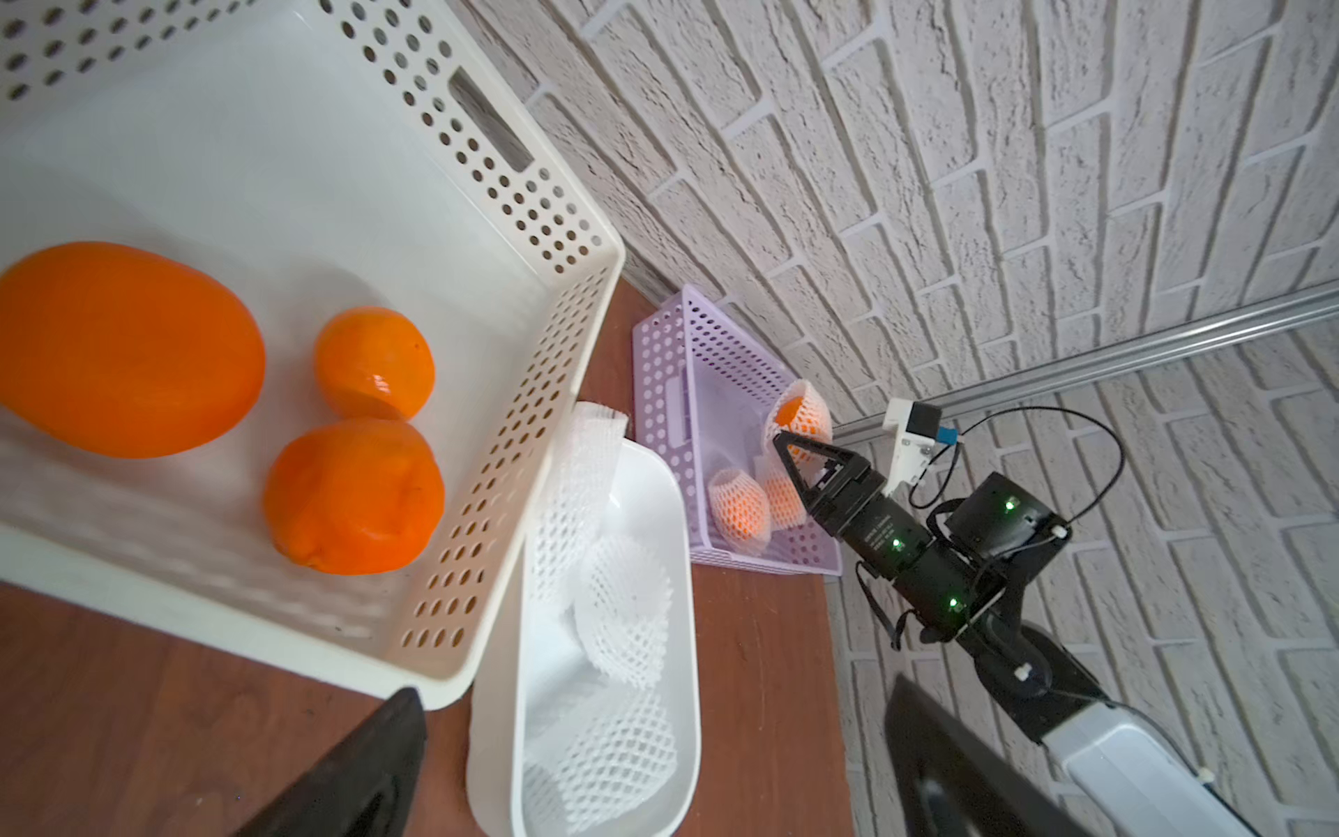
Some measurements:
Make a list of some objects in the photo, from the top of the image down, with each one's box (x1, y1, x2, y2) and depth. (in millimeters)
- white perforated plastic basket: [0, 0, 624, 707]; 291 mm
- purple plastic basket: [633, 286, 842, 575]; 615 mm
- orange fruit: [315, 306, 435, 419]; 243 mm
- white foam fruit net: [527, 402, 627, 610]; 285 mm
- orange fruit: [264, 418, 445, 575]; 202 mm
- white plastic bin: [467, 440, 702, 837]; 352 mm
- white foam fruit net: [708, 469, 771, 557]; 526 mm
- white foam fruit net: [574, 536, 672, 688]; 299 mm
- white foam fruit net: [522, 680, 678, 837]; 294 mm

